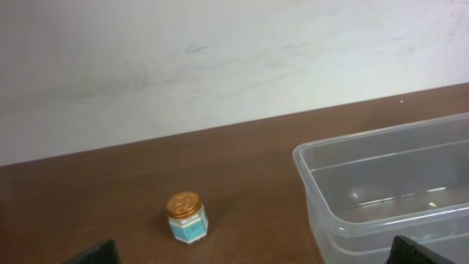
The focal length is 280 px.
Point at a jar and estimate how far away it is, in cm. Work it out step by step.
Position in the image: (188, 221)
Opposite edges: (179, 194), (195, 241)
Size in the image = √((195 − 179)² + (241 − 194)²) = 50 px
True size ≈ 5.9 cm
Depth = focal length × true size ÷ size in the image = 280 × 5.9 ÷ 50 = 33.0 cm
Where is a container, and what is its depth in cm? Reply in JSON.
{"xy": [408, 180], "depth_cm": 33.8}
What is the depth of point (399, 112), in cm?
55.5
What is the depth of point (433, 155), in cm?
32.4
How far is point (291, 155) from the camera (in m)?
0.473
